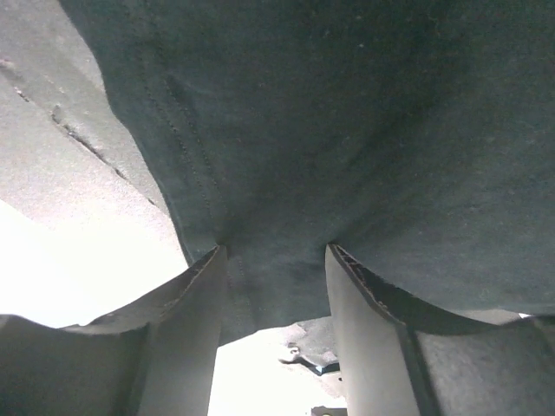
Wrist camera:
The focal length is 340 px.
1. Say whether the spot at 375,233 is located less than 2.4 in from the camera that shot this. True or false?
False.
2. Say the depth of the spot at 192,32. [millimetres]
About 90 mm.
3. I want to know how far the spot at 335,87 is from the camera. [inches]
About 3.8 in.
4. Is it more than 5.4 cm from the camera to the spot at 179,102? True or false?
True.
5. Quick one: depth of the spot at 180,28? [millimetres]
About 90 mm.
